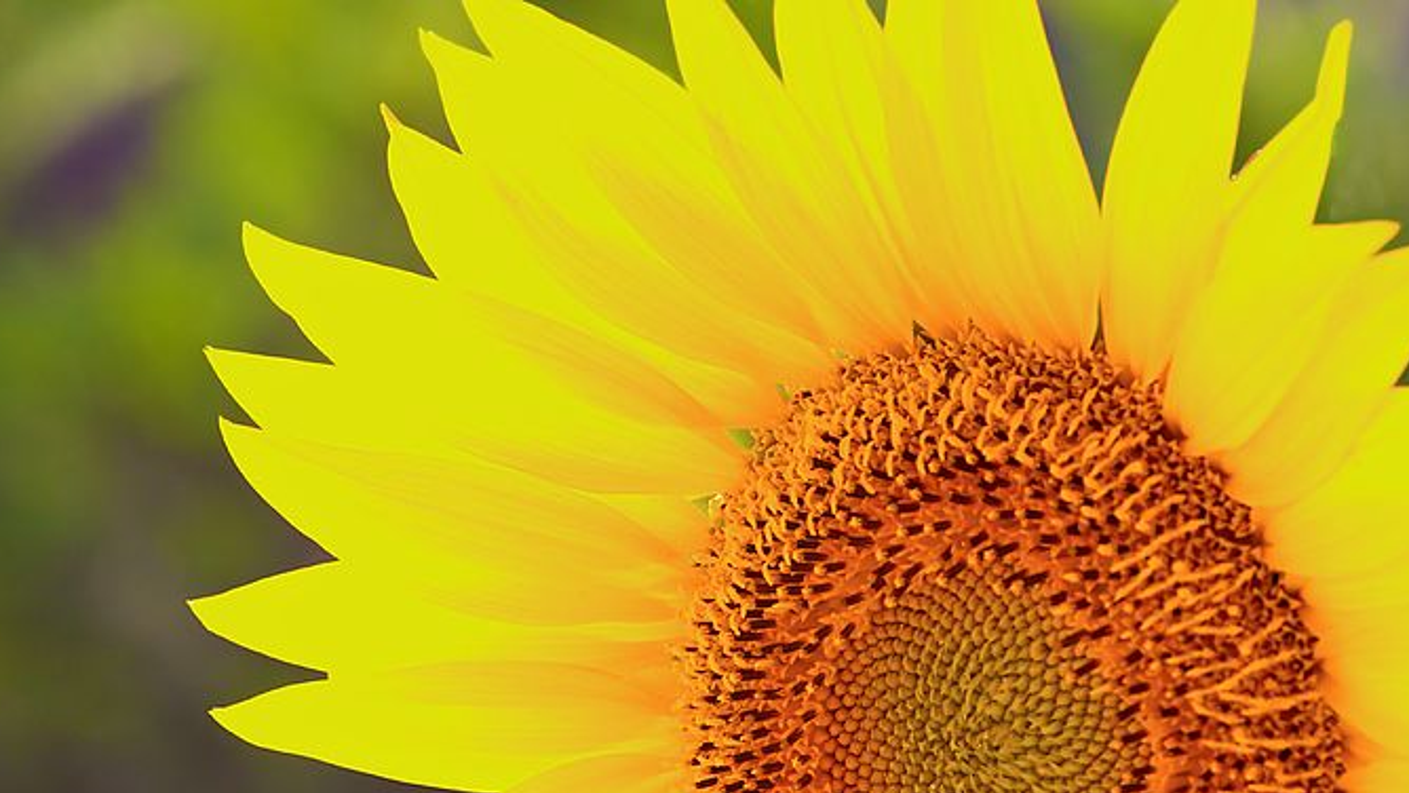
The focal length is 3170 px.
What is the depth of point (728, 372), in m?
0.449
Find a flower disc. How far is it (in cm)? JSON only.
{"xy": [1009, 724], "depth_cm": 43.9}
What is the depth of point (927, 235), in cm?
42.0
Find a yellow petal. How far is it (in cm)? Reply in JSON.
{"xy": [477, 427], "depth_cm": 45.6}
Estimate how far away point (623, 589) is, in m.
0.472
